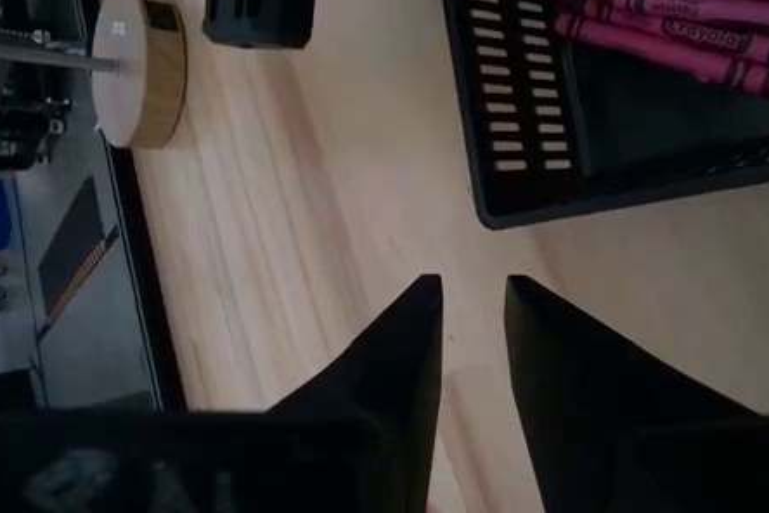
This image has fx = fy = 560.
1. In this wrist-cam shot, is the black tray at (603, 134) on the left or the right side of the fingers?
Right
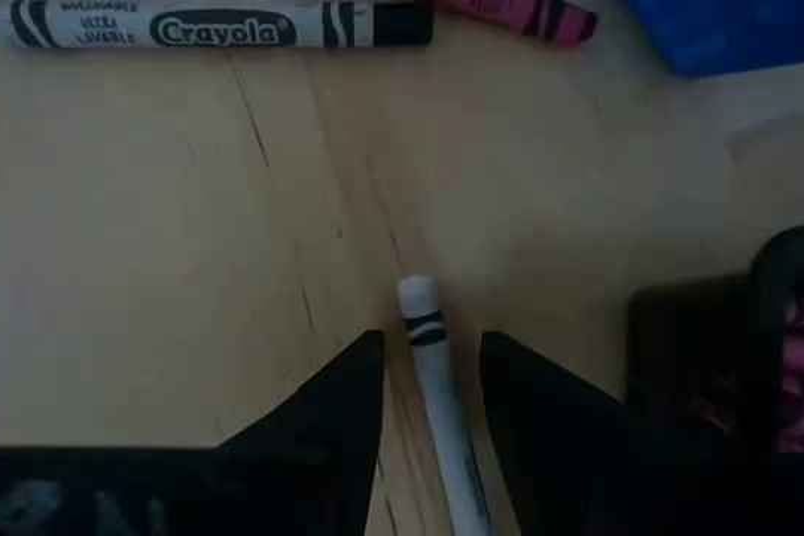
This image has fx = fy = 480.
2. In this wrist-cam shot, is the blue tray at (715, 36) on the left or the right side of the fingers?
Right
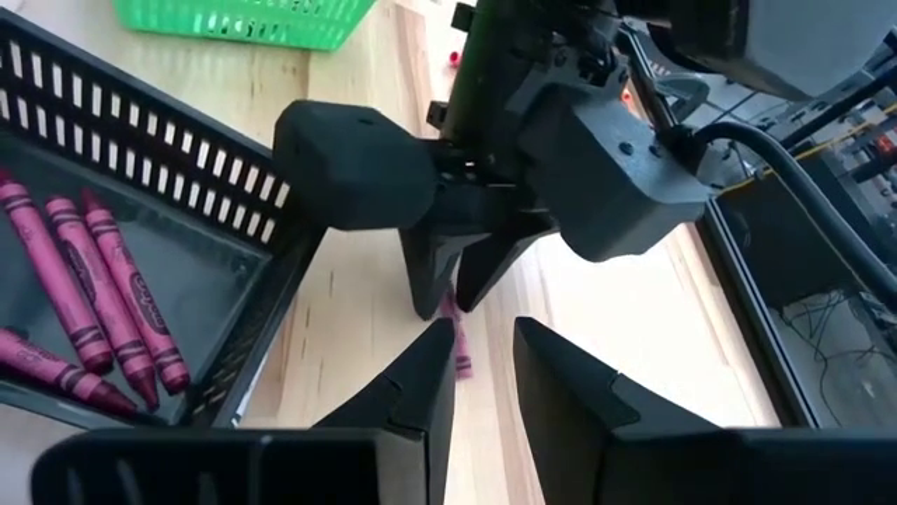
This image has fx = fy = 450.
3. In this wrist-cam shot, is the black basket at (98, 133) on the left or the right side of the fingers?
Left
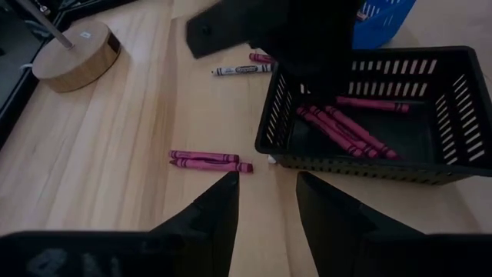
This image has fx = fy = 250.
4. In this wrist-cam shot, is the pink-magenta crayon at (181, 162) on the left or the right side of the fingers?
Left
